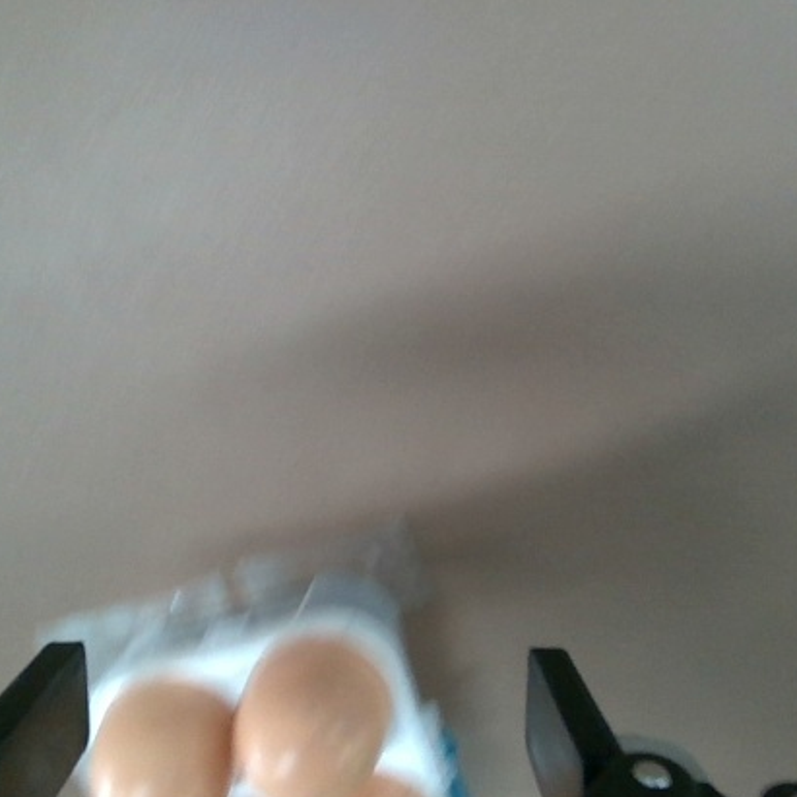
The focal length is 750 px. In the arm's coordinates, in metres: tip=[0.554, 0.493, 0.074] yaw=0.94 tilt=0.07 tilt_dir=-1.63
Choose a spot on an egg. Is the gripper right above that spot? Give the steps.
Egg: pixel (313, 716)
Going straight down, the gripper lands at: (341, 540)
Offset right in the picture ~ -0.003 m
Offset up in the picture ~ -0.025 m
Picture right, in the arm's axes = (cos(yaw), sin(yaw)) = (cos(0.94), sin(0.94)) = (0.590, 0.808)
Picture up, in the arm's axes = (-sin(yaw), cos(yaw)) = (-0.808, 0.590)
Move = offset right * picture right + offset up * picture up = -0.003 * (0.590, 0.808) + (-0.025) * (-0.808, 0.590) = (0.018, -0.017) m
New position = tip + move = (0.554, 0.493) + (0.018, -0.017) = (0.572, 0.476) m
Length of the move = sqrt(0.018**2 + (-0.017)**2) = 0.025 m
Lined up (within 0.02 m)? 0.025 >= 0.02, so no
